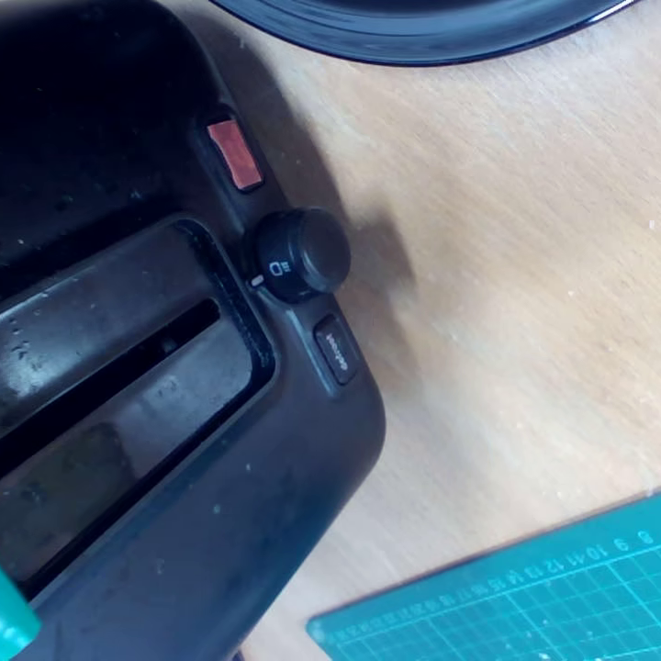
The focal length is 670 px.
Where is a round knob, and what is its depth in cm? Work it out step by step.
Location: (304, 249)
Opposite edges: (258, 266), (347, 239)
Apparent size = sqrt((347 - 258)**2 + (266 - 239)**2) = 93 px
Real size ~ 3.7 cm
Distance = focal length * real size / apparent size = 670 * 3.7 / 93 = 26.7 cm
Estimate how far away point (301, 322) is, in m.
0.276
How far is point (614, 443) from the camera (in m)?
0.324
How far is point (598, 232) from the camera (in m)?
0.279
